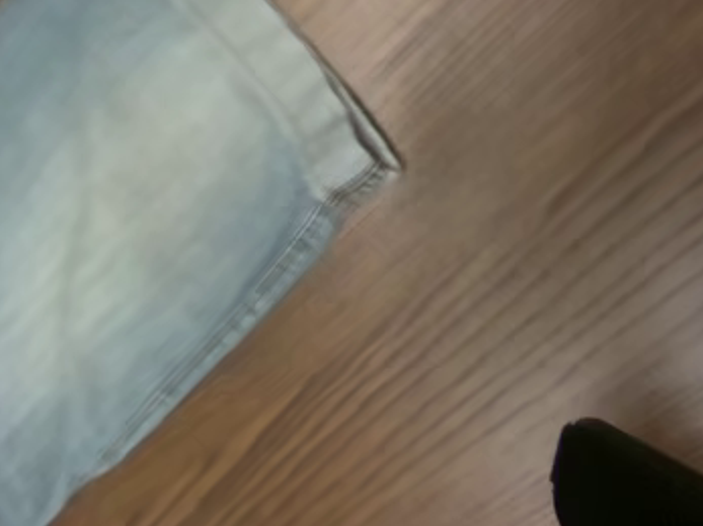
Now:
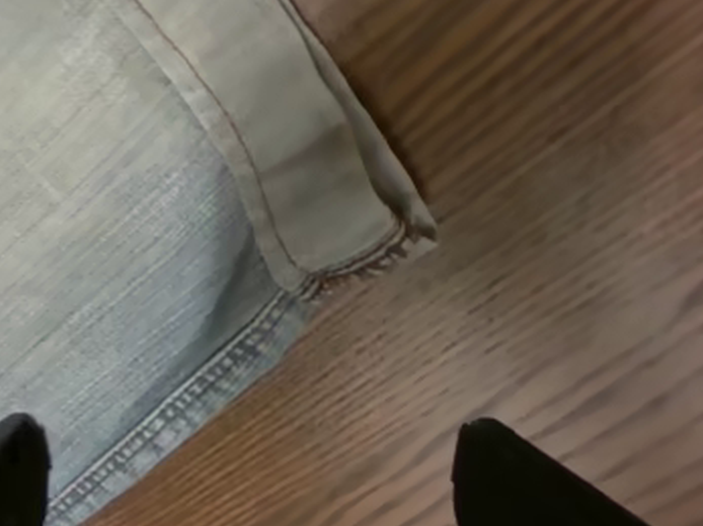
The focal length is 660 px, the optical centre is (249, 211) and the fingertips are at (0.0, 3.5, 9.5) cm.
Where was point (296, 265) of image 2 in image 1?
[323, 184]
